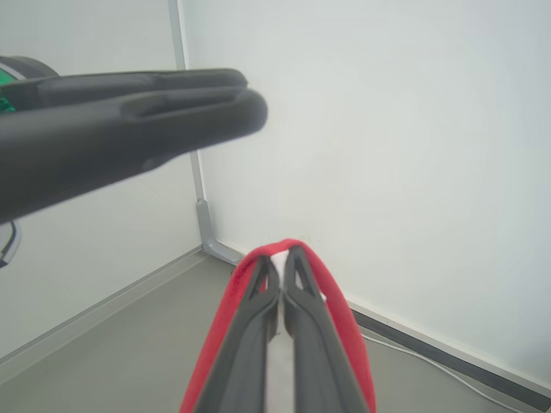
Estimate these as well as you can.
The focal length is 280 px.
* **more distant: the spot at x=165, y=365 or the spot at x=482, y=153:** The spot at x=165, y=365.
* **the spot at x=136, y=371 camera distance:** 65.8 cm.
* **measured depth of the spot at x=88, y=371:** 65.7 cm.
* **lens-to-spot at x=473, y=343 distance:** 58.6 cm.
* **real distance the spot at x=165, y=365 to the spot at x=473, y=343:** 71.7 cm.
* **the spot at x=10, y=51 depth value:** 52.5 cm.
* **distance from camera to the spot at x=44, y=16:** 54.9 cm.
